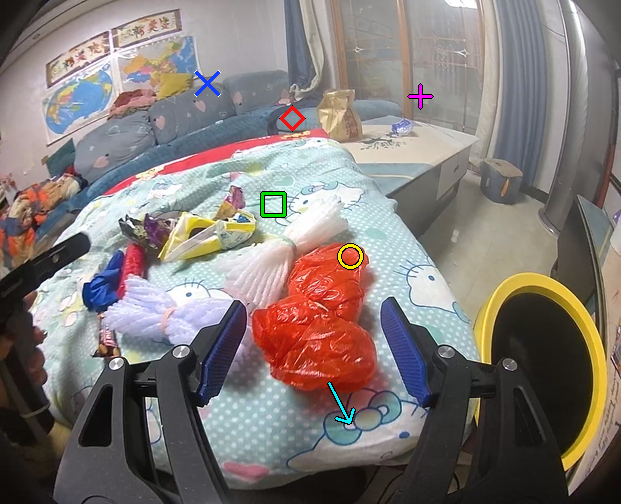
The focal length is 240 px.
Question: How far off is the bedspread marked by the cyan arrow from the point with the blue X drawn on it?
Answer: 3130 mm

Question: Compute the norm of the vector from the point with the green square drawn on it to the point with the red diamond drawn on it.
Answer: 1777 mm

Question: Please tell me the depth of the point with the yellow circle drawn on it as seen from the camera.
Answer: 190 mm

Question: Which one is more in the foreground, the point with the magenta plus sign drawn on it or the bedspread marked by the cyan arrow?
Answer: the bedspread marked by the cyan arrow

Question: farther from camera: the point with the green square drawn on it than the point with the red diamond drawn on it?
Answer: no

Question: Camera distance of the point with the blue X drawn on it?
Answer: 2147 mm

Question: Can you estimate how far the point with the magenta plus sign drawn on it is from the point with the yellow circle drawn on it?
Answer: 2473 mm

